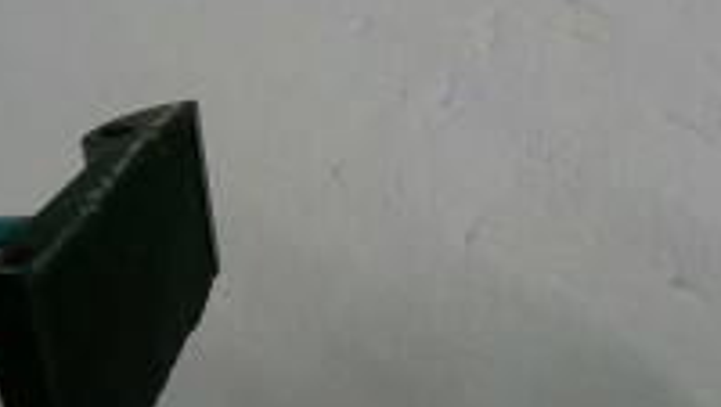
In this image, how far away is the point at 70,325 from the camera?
0.245 feet

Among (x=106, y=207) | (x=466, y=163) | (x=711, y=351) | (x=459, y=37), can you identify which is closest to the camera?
(x=106, y=207)

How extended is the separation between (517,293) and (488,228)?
0.55 inches

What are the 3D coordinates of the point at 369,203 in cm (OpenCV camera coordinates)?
(0.2, 0.0, 14.5)

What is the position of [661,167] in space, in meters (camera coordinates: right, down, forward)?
(0.058, -0.007, 0.145)

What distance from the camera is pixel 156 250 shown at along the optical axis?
3.67 inches

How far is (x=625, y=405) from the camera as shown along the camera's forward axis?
0.119m

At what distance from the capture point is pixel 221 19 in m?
0.177

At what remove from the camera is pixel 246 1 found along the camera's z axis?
180 millimetres

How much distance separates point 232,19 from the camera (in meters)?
0.177

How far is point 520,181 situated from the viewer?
0.146 m

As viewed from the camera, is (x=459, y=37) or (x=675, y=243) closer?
(x=675, y=243)

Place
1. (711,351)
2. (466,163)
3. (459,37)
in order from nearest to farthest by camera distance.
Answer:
(711,351), (466,163), (459,37)

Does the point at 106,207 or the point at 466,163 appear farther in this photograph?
the point at 466,163

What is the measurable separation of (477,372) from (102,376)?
63mm

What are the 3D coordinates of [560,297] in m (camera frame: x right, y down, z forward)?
(0.034, 0.016, 0.131)

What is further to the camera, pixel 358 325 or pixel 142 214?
pixel 358 325

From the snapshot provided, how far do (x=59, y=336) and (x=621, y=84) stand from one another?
12.4 centimetres

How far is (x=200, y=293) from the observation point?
10.6 cm

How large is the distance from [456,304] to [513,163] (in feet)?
0.107

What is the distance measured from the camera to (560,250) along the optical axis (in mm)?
136

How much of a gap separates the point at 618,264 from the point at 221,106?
3.30 inches

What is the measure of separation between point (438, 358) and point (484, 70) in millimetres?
66
